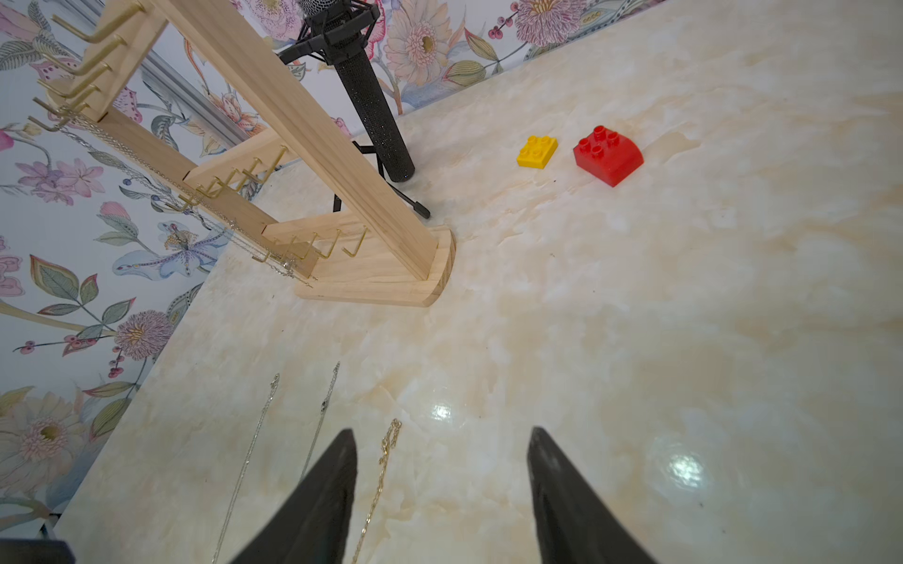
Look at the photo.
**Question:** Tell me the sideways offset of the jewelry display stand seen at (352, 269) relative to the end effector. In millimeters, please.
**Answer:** 115 millimeters to the left

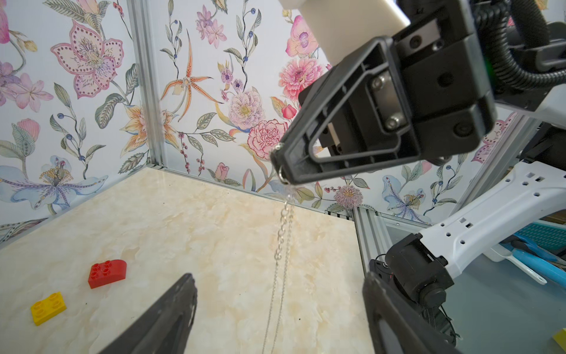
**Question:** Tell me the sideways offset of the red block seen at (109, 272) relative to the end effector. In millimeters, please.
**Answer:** 299 millimeters to the left

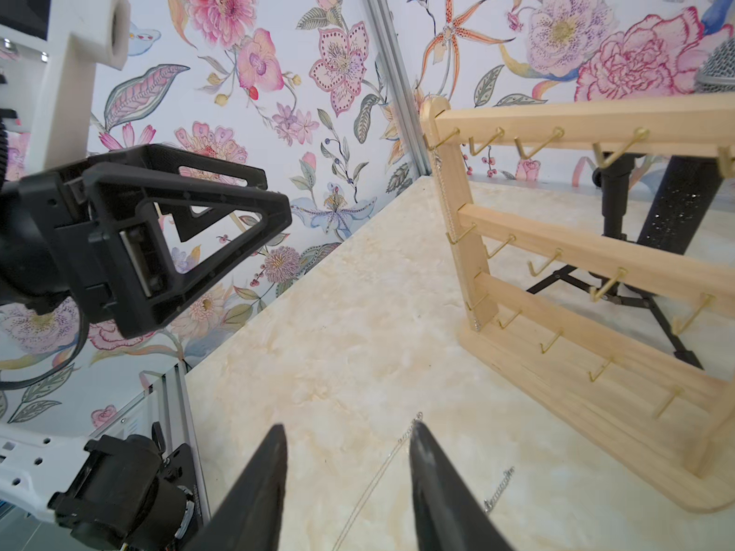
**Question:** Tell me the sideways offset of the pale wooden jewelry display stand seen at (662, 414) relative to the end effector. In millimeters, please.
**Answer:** 273 millimeters to the right

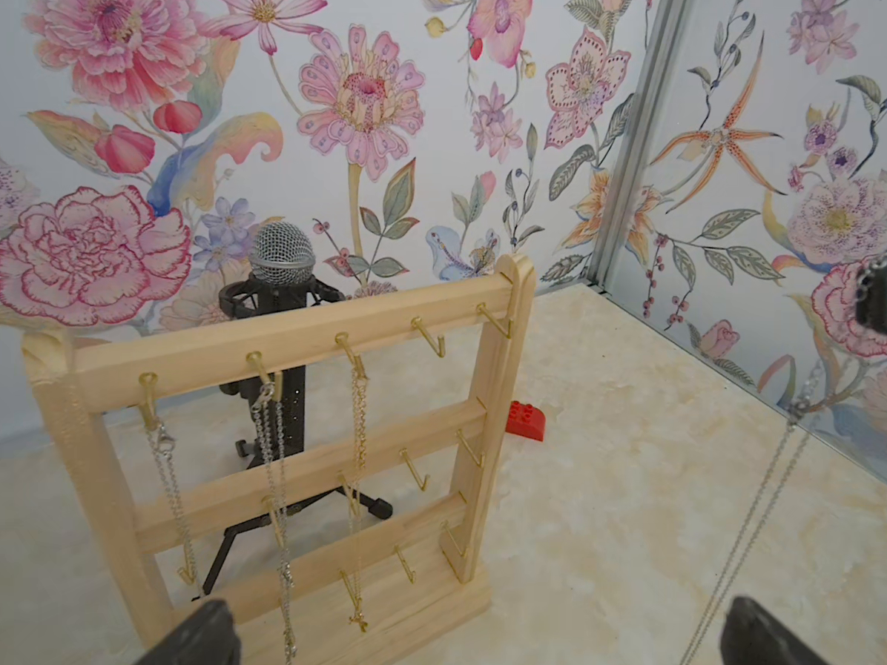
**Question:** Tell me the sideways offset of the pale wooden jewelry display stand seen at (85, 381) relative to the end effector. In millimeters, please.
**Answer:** 151 millimeters to the left

